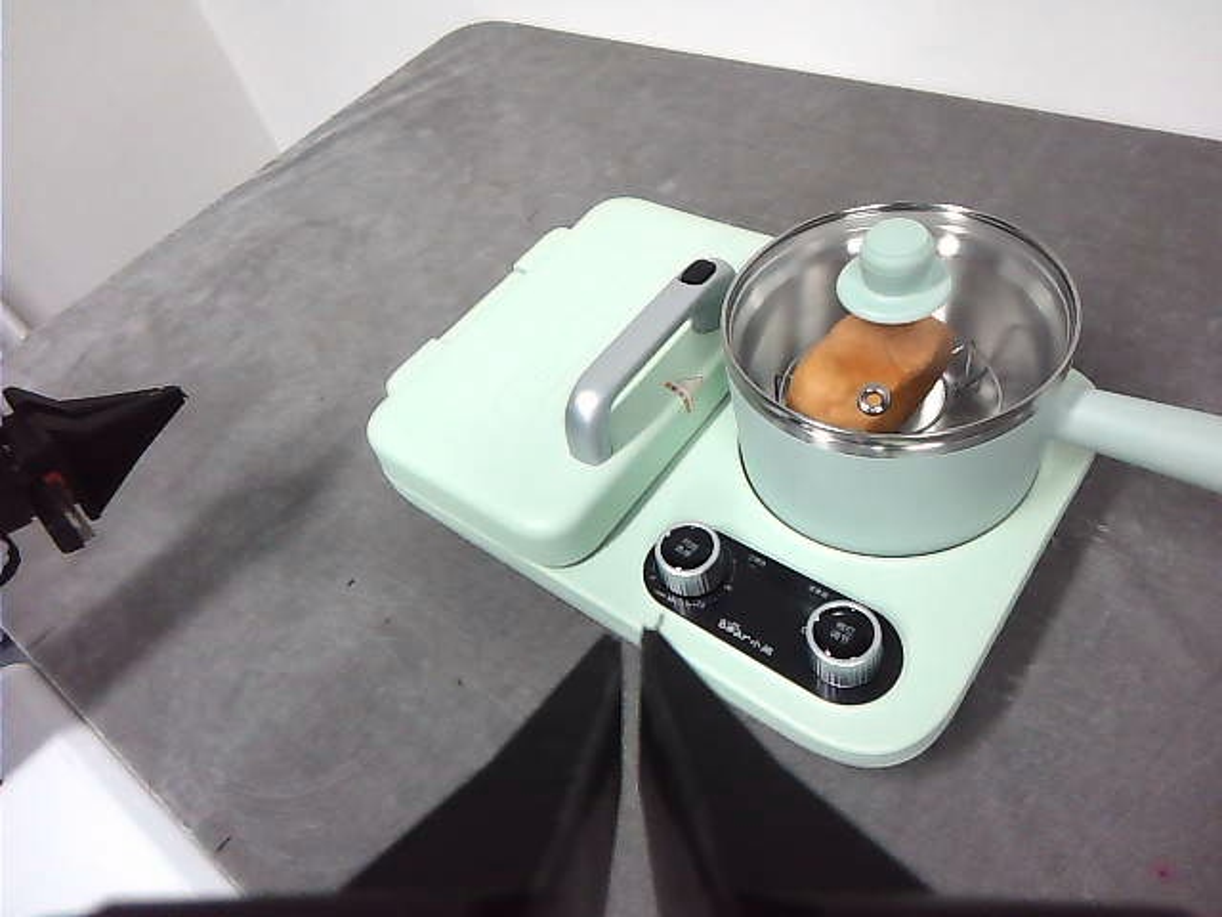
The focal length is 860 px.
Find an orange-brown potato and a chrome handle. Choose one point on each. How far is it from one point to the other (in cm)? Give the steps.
Orange-brown potato: at (869, 373), depth ≈ 38.9 cm
Chrome handle: at (640, 356), depth ≈ 44.8 cm
Difference in the image plane ≈ 10.3 cm
Depth difference = 44.8 − 38.9 = 5.9 cm
Total distance = √(difference in the image plane² + depth difference²) = √(10.3² + 5.9²) = 11.9 cm
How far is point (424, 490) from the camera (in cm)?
48.9
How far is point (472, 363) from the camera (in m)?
0.52
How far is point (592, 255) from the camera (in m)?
0.56
